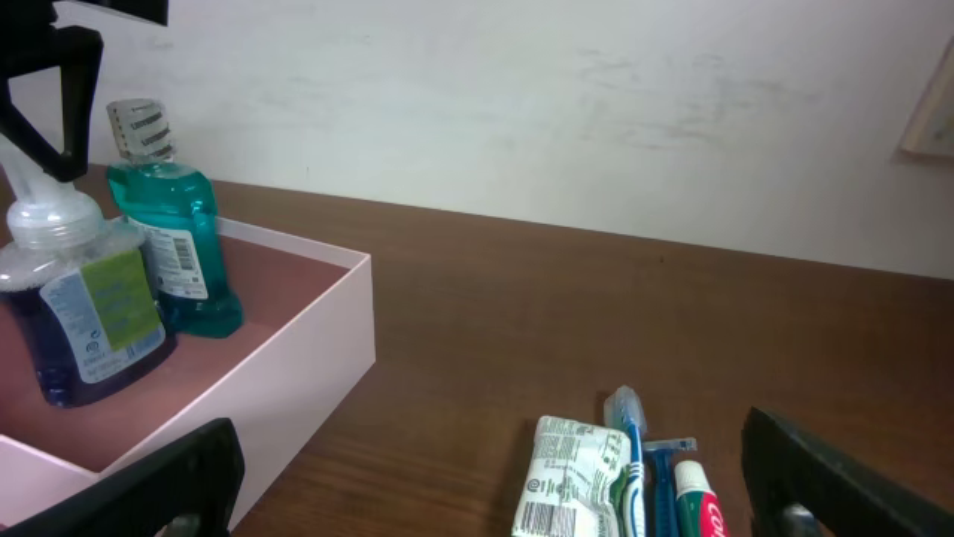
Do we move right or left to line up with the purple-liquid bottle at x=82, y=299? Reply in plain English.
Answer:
left
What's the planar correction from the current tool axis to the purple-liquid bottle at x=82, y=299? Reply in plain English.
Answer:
The gripper should go 0.227 m left and 0.061 m down.
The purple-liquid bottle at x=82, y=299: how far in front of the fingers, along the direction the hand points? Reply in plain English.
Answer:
Something like 0.171 m.
